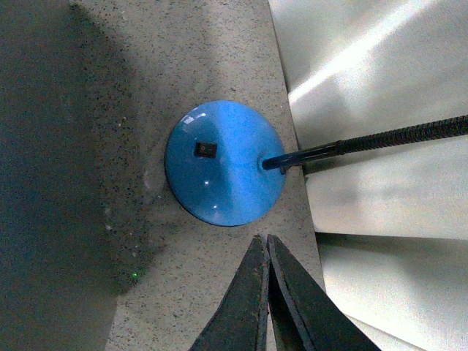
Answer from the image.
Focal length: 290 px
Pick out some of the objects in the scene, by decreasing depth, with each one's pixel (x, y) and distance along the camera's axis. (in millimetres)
- blue round disc: [215, 154]; 287 mm
- black coiled cord: [458, 126]; 146 mm

